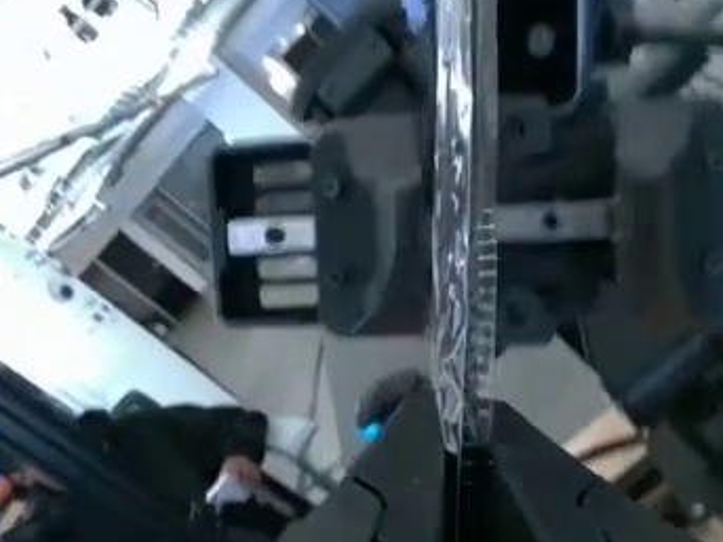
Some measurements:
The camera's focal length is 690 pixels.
the point at (409, 306) → the point at (264, 34) length (meters)	4.67
closer: the point at (127, 136) or the point at (580, 1)	point at (580, 1)
the point at (511, 79) depth (meters)	0.21
the point at (3, 285) distance to camera (meters)	3.85
the point at (209, 89) depth (from camera) (meters)	4.54
